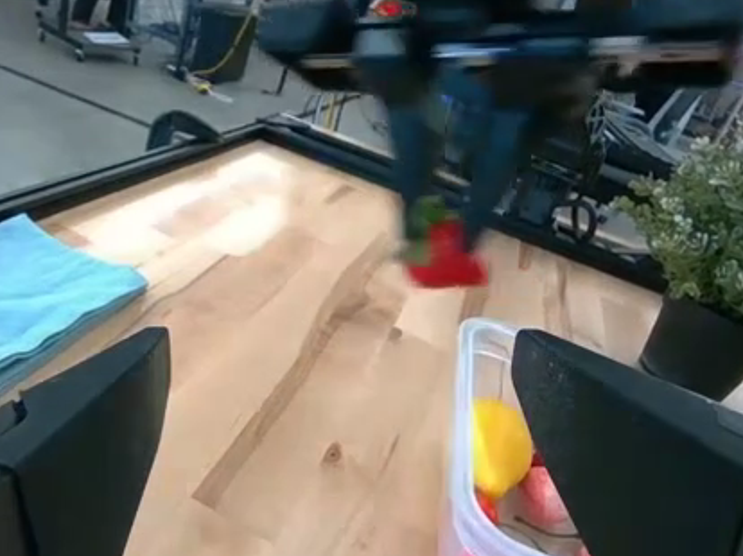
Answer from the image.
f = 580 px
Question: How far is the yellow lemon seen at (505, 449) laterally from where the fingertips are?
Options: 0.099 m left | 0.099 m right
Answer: 0.099 m right

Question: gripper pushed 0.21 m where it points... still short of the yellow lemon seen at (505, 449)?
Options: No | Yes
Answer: No

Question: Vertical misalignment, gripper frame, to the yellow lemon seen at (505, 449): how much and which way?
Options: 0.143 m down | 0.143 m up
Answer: 0.143 m down

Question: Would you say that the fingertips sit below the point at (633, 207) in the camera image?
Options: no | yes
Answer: yes

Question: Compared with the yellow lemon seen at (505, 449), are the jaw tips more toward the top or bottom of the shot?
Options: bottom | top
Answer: top

